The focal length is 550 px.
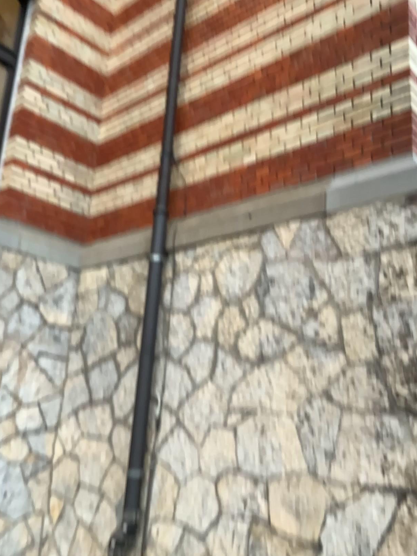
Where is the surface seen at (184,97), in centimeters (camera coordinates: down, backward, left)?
(-157, -481, 21)

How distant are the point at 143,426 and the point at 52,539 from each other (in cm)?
112

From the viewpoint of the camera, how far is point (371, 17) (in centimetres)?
373

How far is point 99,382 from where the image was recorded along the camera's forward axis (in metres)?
4.65

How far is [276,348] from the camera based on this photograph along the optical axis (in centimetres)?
348

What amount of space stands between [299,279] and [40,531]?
285 centimetres

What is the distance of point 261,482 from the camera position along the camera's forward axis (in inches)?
130

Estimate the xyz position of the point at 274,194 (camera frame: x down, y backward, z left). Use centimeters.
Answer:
(-58, -385, -46)

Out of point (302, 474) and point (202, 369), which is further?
point (202, 369)

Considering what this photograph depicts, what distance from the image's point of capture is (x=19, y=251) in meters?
4.72

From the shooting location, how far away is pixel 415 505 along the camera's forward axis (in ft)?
8.81

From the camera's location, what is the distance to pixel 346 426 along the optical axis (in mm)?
3028

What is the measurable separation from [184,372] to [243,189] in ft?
4.63

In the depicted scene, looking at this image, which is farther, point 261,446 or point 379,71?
point 379,71

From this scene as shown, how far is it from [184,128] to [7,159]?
162 cm

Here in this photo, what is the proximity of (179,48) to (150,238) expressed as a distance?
1.72 m

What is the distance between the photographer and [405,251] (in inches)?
120

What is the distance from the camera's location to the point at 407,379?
2.86 meters

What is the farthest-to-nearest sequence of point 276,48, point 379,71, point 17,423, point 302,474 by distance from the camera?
point 17,423 → point 276,48 → point 379,71 → point 302,474

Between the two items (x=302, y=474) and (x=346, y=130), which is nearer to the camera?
(x=302, y=474)

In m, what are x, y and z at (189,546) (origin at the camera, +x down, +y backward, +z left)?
(1.72, -3.51, 0.12)

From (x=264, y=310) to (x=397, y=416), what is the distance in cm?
110

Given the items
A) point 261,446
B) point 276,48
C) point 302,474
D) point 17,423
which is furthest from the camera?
point 17,423
